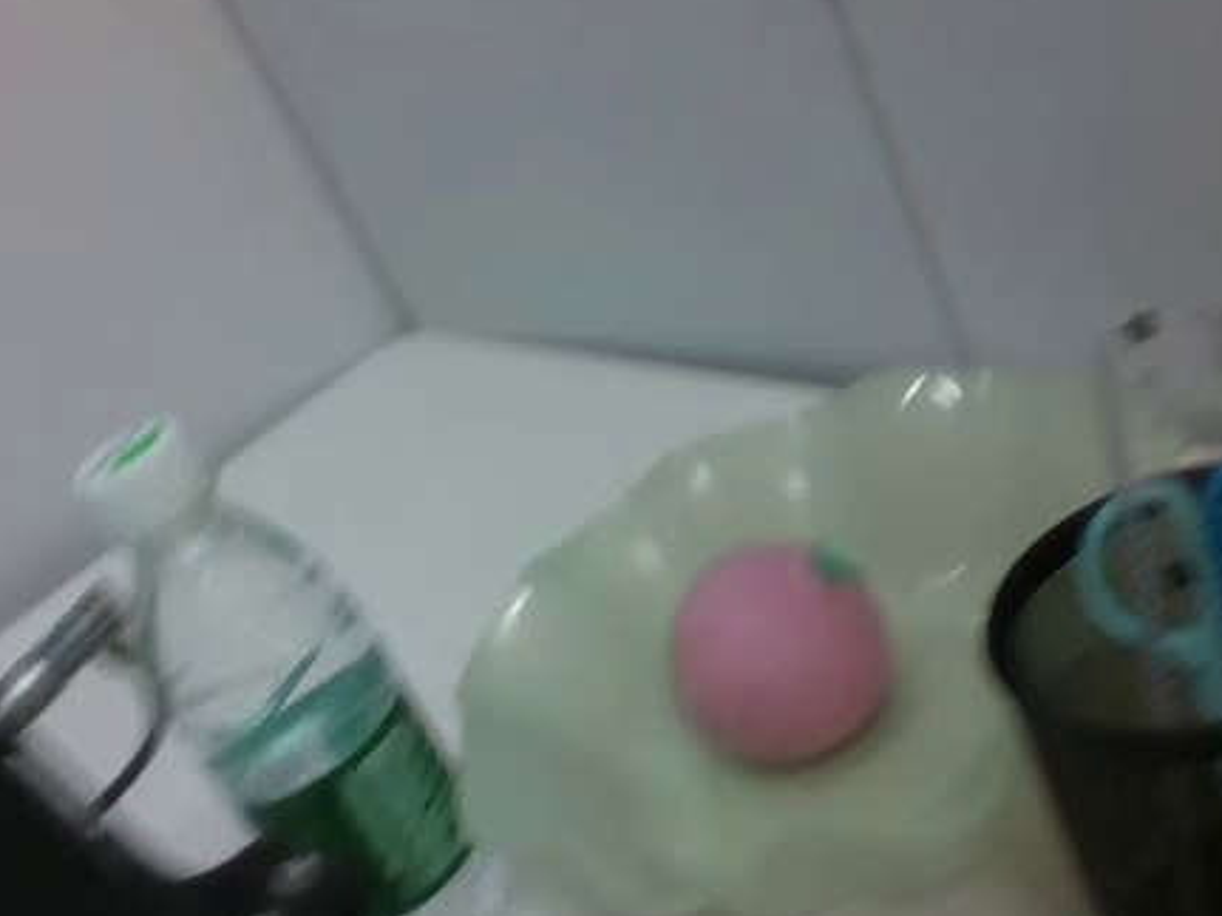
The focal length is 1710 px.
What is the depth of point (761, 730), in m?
0.481
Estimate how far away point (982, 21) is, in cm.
51.6
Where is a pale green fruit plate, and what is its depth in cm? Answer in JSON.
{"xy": [591, 744], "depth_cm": 52.4}
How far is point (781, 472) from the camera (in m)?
0.562
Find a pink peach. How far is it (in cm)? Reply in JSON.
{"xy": [778, 653], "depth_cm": 47.4}
